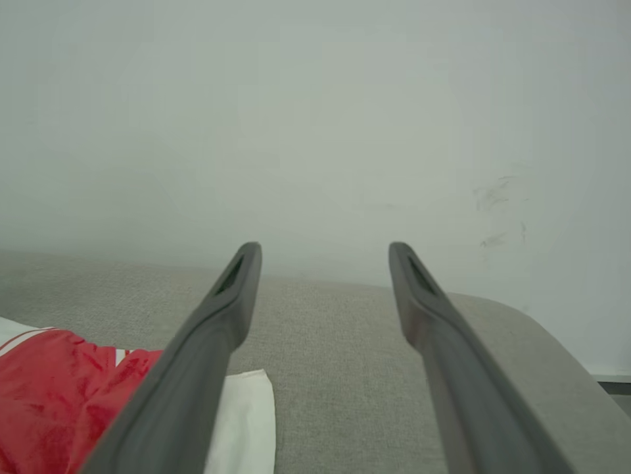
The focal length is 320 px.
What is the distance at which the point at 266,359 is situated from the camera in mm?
296

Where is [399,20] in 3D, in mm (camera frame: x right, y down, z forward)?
(129, -330, 479)

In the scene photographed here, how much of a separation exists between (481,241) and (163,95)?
0.627 meters

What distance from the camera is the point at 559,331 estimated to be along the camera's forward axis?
2.288 feet

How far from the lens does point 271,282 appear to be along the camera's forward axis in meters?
0.436

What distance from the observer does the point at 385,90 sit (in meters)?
0.516

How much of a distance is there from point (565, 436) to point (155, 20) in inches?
28.14

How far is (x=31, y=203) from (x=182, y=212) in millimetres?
295

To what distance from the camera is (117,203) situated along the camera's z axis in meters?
0.596

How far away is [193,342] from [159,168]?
22.53 inches

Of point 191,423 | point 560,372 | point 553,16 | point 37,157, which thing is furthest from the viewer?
point 37,157

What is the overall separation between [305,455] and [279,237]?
0.426 meters

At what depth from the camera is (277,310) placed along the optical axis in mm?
369

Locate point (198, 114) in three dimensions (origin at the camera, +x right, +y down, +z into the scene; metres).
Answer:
(-0.195, -0.205, 0.533)

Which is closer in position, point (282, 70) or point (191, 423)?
point (191, 423)

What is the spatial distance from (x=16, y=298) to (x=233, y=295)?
0.398 metres

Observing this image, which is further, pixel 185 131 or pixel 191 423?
pixel 185 131

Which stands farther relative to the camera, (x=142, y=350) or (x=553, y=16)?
(x=553, y=16)

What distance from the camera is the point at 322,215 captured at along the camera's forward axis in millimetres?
598

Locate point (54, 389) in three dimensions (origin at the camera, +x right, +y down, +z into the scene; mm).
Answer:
(-191, 111, 229)

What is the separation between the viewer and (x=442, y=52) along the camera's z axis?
1.623 ft

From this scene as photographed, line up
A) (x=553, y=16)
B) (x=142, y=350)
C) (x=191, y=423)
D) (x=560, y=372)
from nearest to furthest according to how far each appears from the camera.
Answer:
(x=191, y=423)
(x=142, y=350)
(x=560, y=372)
(x=553, y=16)

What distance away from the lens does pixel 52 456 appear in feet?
0.594
